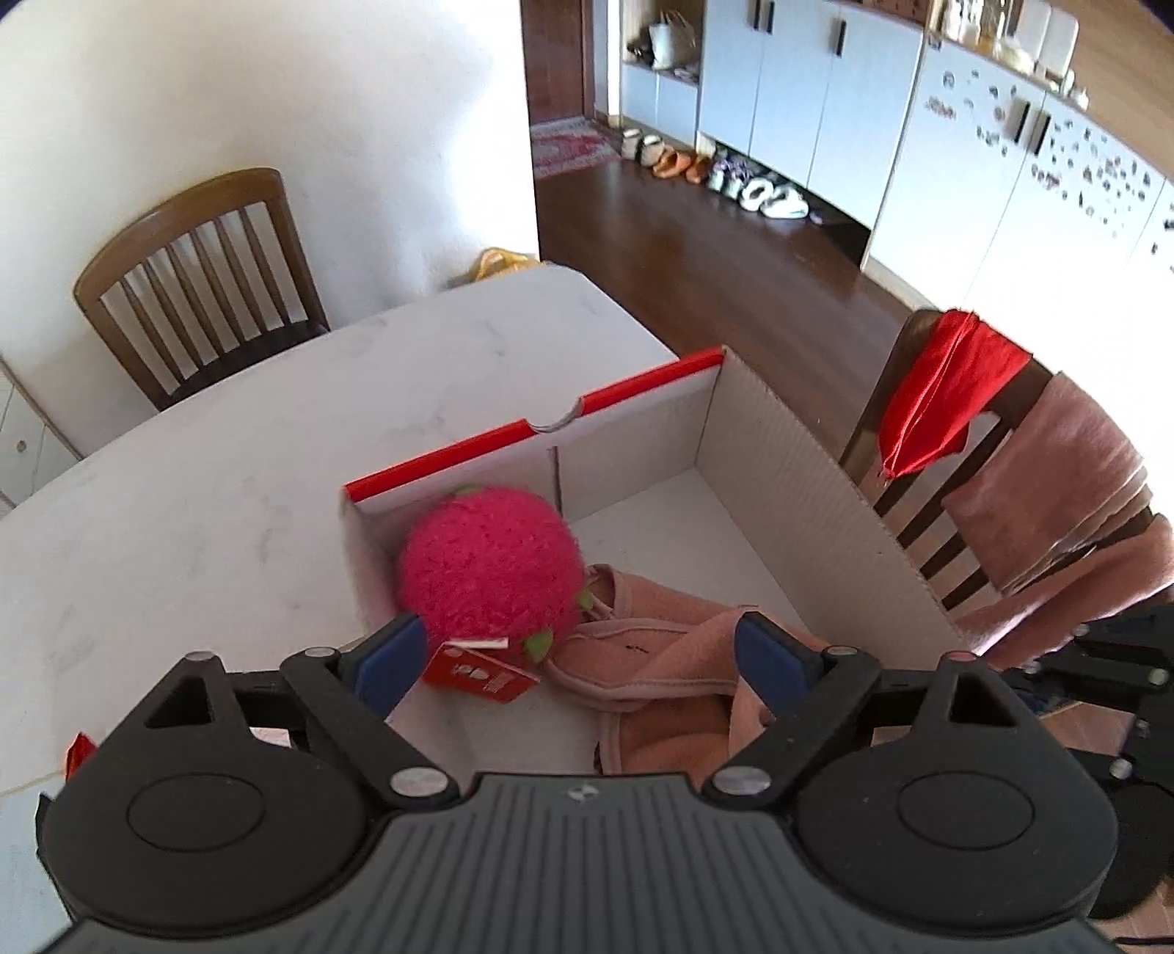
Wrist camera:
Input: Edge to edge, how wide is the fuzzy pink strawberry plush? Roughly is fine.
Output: 9 centimeters.
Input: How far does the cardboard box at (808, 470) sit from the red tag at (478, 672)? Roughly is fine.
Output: 18 centimeters.
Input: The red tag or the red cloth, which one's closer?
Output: The red tag.
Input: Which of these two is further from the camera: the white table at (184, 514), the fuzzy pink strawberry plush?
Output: The white table.
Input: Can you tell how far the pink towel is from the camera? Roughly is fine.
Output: 39 centimeters.
